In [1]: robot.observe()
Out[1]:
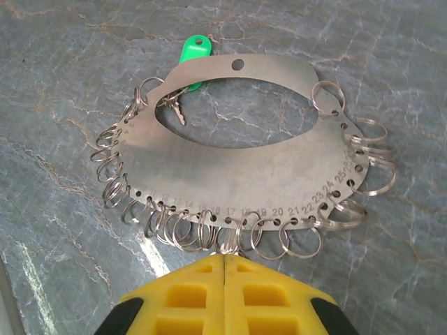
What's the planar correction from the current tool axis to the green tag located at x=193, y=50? Left by 2.6 cm, up by 6.0 cm.
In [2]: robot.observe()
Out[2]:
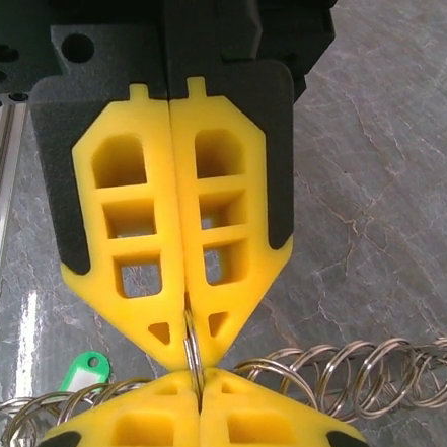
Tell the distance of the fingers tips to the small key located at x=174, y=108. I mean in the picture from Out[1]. 14.3 cm.
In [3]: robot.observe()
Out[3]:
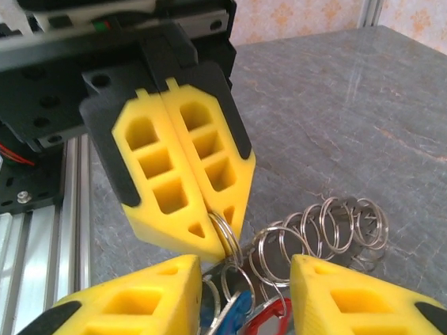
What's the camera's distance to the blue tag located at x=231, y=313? 10.6 cm.
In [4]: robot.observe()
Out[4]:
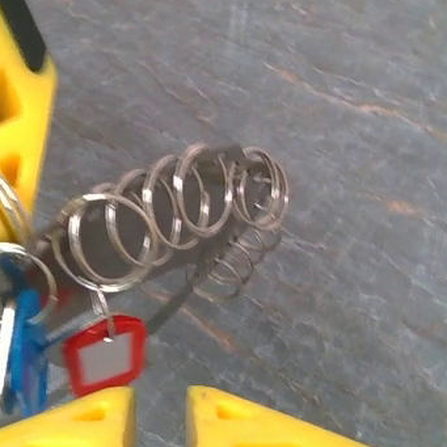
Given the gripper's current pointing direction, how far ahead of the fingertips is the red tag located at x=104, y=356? 3.5 cm.
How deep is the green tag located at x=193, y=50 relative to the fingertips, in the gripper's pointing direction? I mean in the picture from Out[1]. 16.2 cm.
